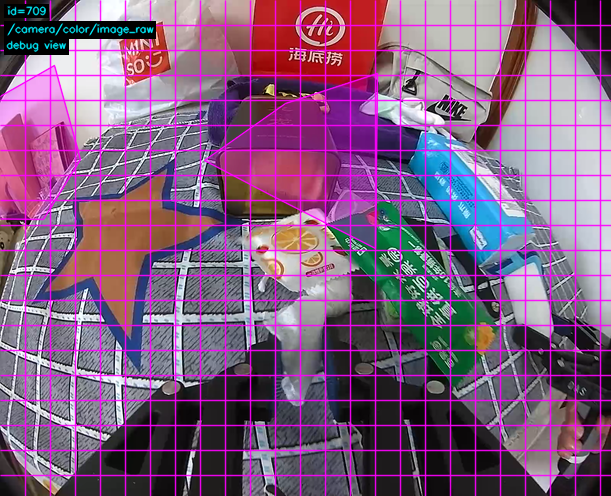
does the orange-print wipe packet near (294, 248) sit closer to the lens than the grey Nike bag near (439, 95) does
Yes
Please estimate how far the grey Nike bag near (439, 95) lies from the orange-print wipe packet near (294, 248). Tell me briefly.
I get 19.8 inches.
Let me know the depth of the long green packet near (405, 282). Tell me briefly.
That's 5.1 inches.
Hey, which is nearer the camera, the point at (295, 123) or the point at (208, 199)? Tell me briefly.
The point at (295, 123) is closer to the camera.
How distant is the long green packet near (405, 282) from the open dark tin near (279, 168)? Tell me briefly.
The distance is about 4.1 inches.
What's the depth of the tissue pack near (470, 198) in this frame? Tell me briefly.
Depth: 7.0 inches.
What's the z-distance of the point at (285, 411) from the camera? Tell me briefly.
It's about 4.1 inches away.
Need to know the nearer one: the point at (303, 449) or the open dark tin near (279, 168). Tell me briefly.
The point at (303, 449) is closest.
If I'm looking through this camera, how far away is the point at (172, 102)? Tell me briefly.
Roughly 10.6 inches from the viewpoint.
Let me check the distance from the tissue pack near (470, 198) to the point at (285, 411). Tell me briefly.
Estimated: 9.2 inches.
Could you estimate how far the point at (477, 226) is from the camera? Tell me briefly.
Maybe 6.9 inches.
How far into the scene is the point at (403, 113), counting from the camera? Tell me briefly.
Its depth is about 12.1 inches.
